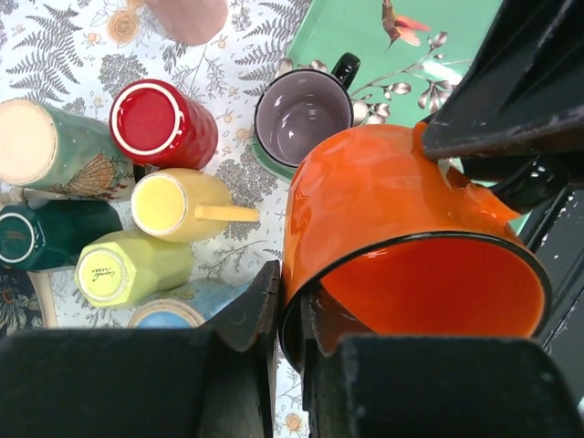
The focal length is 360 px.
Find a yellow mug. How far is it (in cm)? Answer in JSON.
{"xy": [183, 205], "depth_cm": 31.9}
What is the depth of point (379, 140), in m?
0.14
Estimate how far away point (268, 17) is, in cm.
40.9
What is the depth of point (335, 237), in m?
0.10
